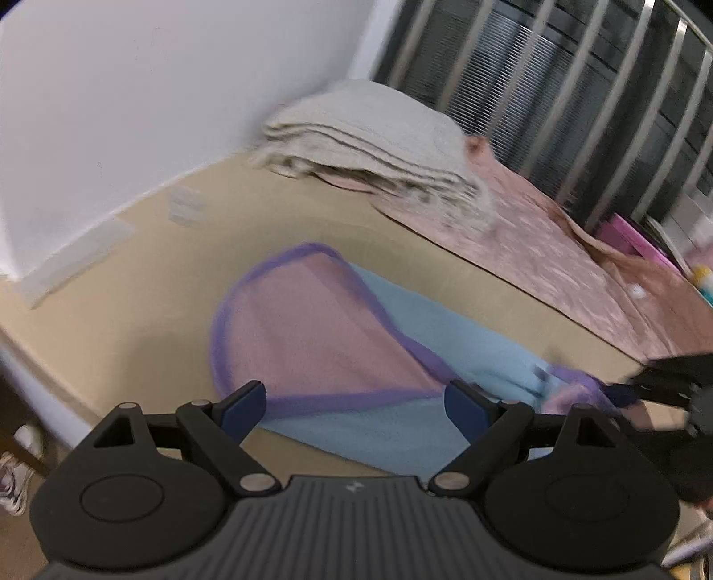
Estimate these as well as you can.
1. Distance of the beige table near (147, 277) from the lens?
From the lens, the beige table near (147, 277) is about 8 inches away.
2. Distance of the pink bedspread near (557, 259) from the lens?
From the lens, the pink bedspread near (557, 259) is about 20 inches away.
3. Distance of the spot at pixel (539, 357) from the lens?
From the lens, the spot at pixel (539, 357) is about 11 inches away.
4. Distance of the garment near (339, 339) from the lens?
From the lens, the garment near (339, 339) is about 9 inches away.
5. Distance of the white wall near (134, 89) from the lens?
From the lens, the white wall near (134, 89) is about 7 inches away.
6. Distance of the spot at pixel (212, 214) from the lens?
From the lens, the spot at pixel (212, 214) is about 11 inches away.
